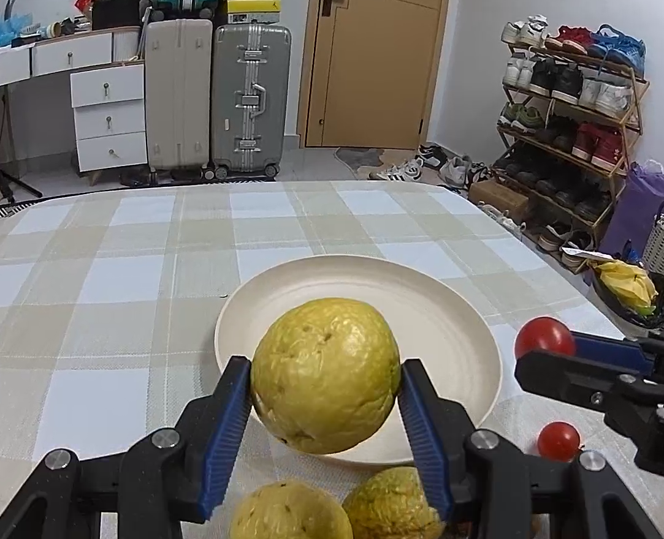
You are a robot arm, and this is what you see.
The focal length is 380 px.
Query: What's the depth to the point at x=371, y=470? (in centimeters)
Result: That's 22.0 centimeters.
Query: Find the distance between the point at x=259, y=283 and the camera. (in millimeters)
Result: About 337 millimeters.
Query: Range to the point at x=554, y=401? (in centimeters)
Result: I'd say 27.7 centimeters.
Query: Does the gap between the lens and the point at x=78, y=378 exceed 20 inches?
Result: no
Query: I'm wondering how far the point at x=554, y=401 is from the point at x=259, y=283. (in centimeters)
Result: That's roughly 29.0 centimeters.
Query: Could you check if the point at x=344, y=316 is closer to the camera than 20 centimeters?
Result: yes
